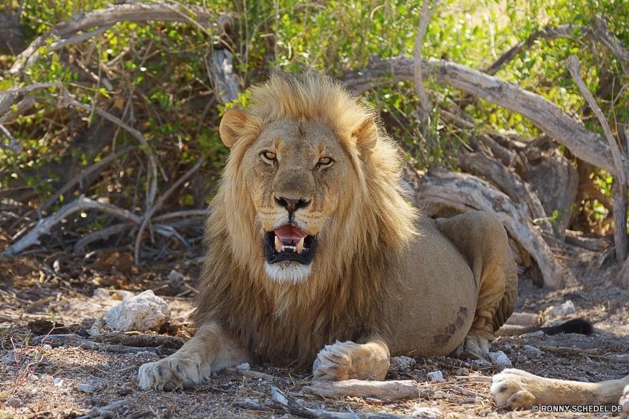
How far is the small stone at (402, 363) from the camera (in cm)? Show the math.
Endpoints: (390, 358), (414, 362)
True size ≈ 13.4 cm
Size in pixels = √((414 − 390)² + (362 − 358)²) = 24 px
Focal length ≈ 1260 px
Depth = focal length × true size / size in pixels = 1260 × 13.4 / 24 = 703.5 cm
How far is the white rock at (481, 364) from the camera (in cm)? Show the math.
Endpoints: (471, 364), (491, 363)
True size ≈ 12.4 cm
Size in pixels = √((491 − 471)² + (364 − 363)²) = 20 px
Depth = focal length × true size / size in pixels = 1260 × 12.4 / 20 = 781.2 cm
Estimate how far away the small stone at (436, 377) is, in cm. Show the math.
Endpoints: (426, 376), (443, 376)
True size ≈ 8.4 cm
Size in pixels = 443 − 426 = 17 px
Depth = focal length × true size / size in pixels = 1260 × 8.4 / 17 = 622.6 cm
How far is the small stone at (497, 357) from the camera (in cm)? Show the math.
Endpoints: (486, 354), (511, 364)
True size ≈ 16.2 cm
Size in pixels = √((511 − 486)² + (364 − 354)²) = 27 px
Depth = focal length × true size / size in pixels = 1260 × 16.2 / 27 = 756.0 cm
